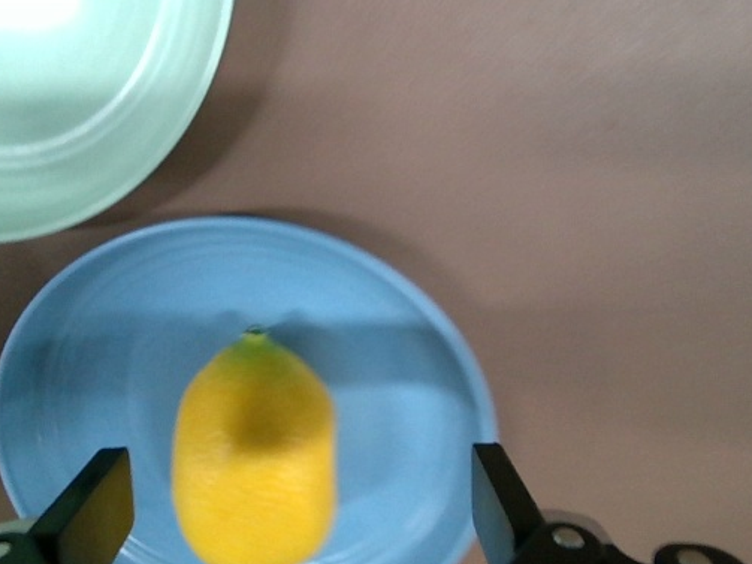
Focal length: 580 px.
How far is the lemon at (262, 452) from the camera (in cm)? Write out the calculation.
Physical size ≈ 5.5 cm
Opposite edges: (174, 452), (335, 452)
Apparent size = 335 - 174 = 161 px
Distance from the camera = focal length × physical size / apparent size = 580 × 5.5 / 161 = 19.8 cm
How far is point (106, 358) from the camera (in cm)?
24.0
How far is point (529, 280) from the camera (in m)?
0.226
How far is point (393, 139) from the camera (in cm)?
21.3
